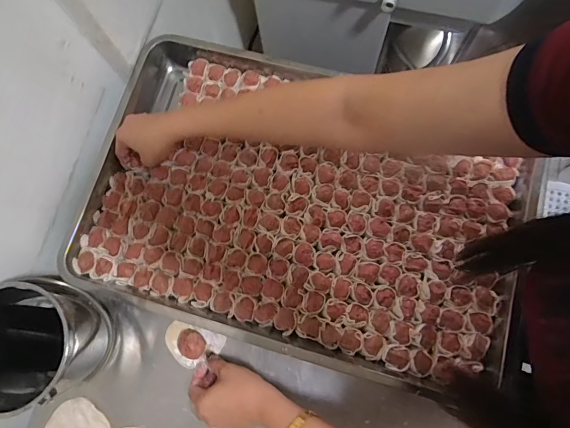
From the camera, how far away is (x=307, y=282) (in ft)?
1.65

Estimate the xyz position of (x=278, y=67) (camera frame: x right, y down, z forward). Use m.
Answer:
(-0.010, -0.218, 0.563)

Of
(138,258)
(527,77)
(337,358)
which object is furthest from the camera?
(138,258)

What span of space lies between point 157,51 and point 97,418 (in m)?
0.52

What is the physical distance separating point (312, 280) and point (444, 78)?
0.998ft

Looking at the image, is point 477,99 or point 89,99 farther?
point 89,99

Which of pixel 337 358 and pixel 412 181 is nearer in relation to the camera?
pixel 337 358

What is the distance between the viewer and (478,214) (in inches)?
19.95

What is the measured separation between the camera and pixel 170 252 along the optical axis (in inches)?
20.49

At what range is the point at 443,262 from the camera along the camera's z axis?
0.50 metres

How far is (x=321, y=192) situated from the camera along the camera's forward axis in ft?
1.74

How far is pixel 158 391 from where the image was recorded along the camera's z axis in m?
0.50

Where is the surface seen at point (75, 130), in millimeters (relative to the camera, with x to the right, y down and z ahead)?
(-295, -117, 535)

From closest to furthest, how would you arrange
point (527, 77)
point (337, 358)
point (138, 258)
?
point (527, 77) → point (337, 358) → point (138, 258)

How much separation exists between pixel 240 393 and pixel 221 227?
0.692ft

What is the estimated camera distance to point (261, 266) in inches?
20.08

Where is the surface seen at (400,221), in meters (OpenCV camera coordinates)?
(0.155, 0.010, 0.510)

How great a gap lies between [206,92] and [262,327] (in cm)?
34.7

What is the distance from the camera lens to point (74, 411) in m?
0.51

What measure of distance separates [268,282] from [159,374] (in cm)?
19.3

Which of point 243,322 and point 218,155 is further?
point 218,155

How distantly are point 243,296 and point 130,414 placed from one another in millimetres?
216

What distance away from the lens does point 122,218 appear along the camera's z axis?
53.1 centimetres
